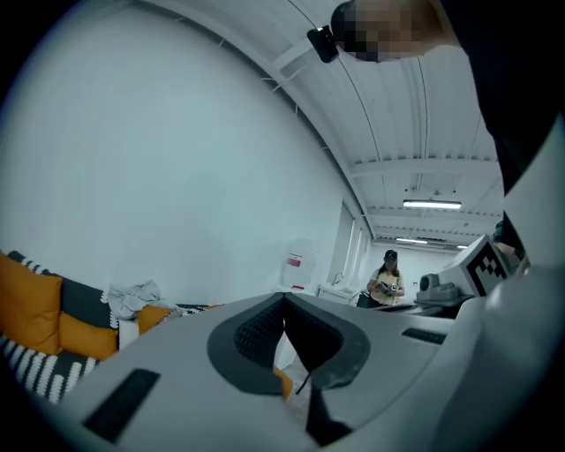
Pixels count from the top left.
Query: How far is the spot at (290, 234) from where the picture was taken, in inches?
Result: Approximately 50.8 inches.
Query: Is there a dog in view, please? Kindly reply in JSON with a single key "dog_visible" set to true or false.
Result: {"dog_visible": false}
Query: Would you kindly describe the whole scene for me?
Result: This is a wide fisheye view of a bright indoor room with white walls and a high white ceiling with beams. Orange cushions and striped fabric are at the left, with a grey surface and dark gripper parts in the foreground. One person leans in from the upper right, and another in a dark cap stands in the background.
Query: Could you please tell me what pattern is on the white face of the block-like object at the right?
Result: It has a black-and-white checkered marker pattern, made of square blocks.
